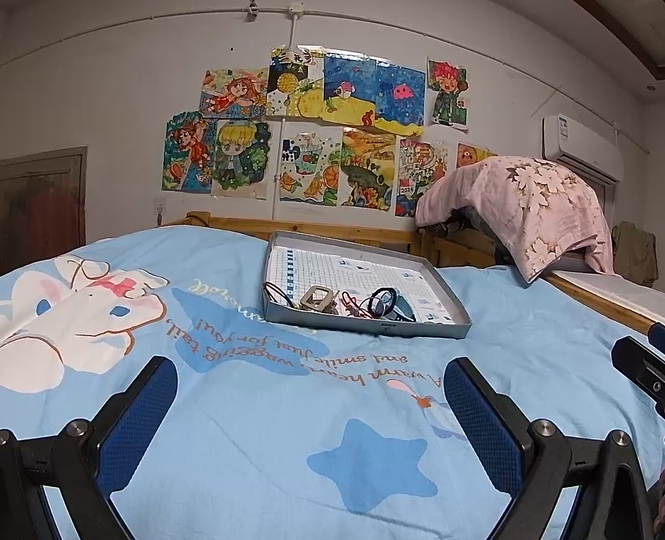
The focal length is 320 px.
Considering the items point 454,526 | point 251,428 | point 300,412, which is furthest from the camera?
point 300,412

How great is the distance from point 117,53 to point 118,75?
0.144m

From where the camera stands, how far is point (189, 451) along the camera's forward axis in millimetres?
183

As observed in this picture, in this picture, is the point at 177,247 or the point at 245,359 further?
the point at 177,247

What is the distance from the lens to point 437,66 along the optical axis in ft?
4.407

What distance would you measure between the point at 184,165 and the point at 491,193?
127.2cm

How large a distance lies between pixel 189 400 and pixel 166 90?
5.012 ft

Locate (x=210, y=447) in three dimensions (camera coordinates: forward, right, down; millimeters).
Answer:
(192, -85, 127)

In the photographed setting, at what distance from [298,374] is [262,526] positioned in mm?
170

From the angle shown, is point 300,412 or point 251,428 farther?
point 300,412

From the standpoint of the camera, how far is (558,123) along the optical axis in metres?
1.343

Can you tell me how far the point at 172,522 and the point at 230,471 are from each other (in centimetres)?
5.7

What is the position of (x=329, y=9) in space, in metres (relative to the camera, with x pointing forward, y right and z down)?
(1.203, 0.009, -1.290)

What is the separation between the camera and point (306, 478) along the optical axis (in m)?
0.188

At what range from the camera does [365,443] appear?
0.747ft

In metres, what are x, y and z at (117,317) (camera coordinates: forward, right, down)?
(0.275, -0.222, 0.049)

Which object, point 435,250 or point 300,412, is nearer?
point 300,412

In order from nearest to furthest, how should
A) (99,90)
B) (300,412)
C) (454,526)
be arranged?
(454,526)
(300,412)
(99,90)

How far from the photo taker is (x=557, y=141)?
4.535ft

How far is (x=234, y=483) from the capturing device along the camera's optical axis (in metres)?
0.171

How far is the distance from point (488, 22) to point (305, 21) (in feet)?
3.589

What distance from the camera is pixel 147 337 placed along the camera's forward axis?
0.266m

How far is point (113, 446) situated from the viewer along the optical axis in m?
0.058
